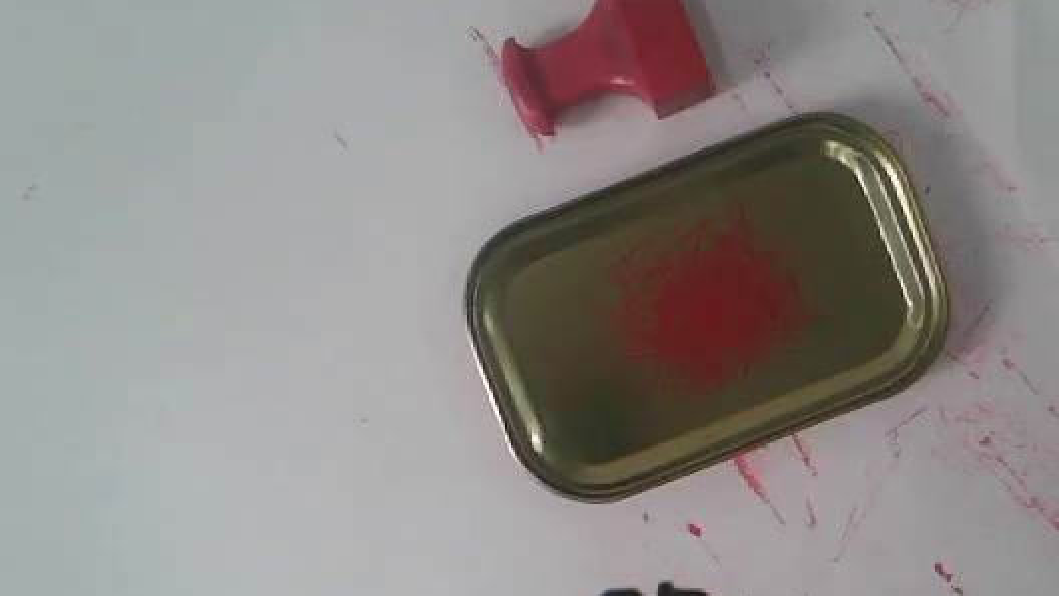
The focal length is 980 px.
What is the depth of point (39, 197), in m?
0.29
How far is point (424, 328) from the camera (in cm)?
29.0
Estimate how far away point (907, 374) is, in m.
0.29
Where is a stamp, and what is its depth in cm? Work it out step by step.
Pixel: (612, 53)
Edge pixels: (508, 89), (688, 17)
Apparent size = sqrt((688 - 508)**2 + (89 - 17)**2) = 194 px
True size ~ 5.5 cm
Depth = focal length * true size / apparent size = 980 * 5.5 / 194 = 27.8 cm
